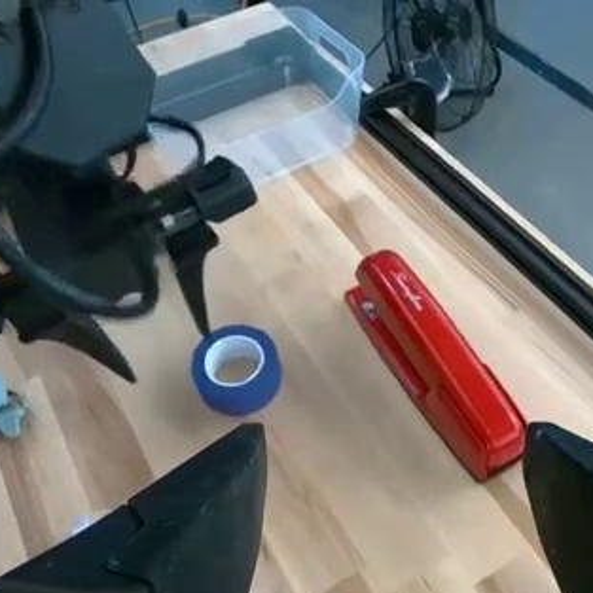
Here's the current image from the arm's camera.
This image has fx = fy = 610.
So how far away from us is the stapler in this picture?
Close to 15.5 inches.

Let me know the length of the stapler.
About 6.6 inches.

